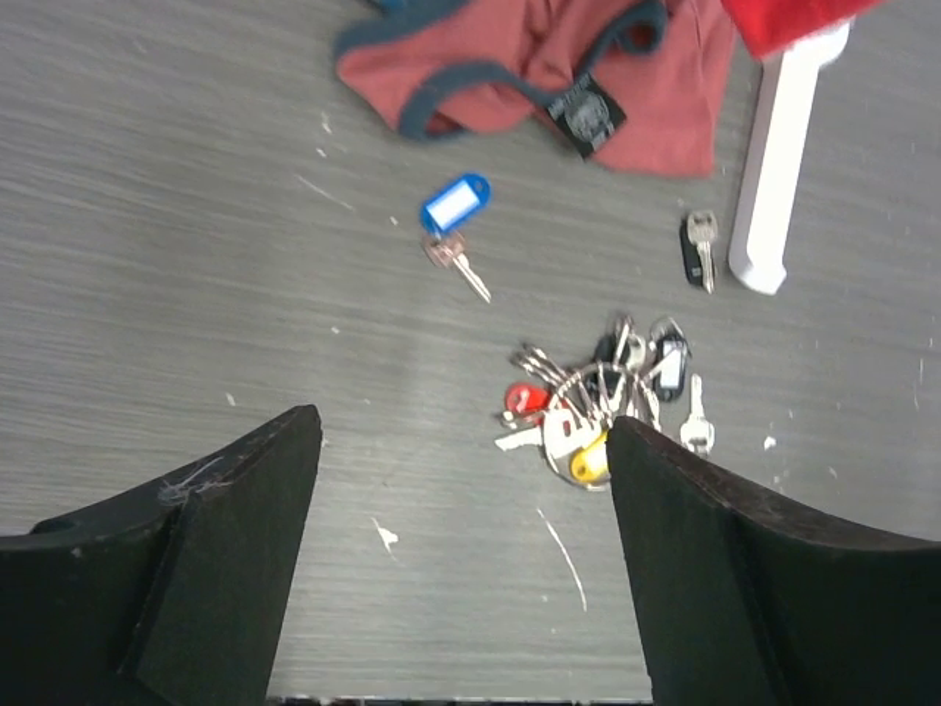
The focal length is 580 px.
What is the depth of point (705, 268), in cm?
39.2
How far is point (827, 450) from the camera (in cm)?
43.0
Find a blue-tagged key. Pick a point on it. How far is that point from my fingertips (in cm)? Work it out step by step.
Where the fingertips would meet: at (462, 420), depth ~ 14.9 cm
Blue-tagged key: at (462, 199), depth ~ 34.7 cm
Ahead = object depth - fingertip depth = 34.7 - 14.9 = 19.8 cm
Right of the fingertips ~ -0.3 cm
Down from the fingertips ~ -11.1 cm
Total distance = sqrt(ahead**2 + right**2 + down**2) = sqrt(19.8**2 + (-0.3)**2 + (-11.1)**2) = 22.7 cm
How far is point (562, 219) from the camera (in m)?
0.37
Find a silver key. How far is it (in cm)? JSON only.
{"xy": [700, 221], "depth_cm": 39.2}
